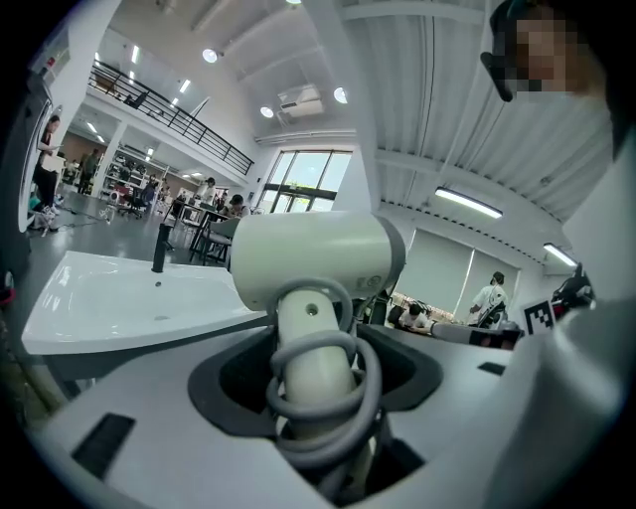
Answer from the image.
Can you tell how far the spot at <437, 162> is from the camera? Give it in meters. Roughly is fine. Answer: Around 1.6 metres.
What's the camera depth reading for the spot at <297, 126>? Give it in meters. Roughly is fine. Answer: Around 5.0 metres.
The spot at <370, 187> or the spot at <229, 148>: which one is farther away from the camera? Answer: The spot at <229, 148>.
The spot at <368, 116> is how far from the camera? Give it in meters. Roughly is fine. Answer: Around 1.4 metres.
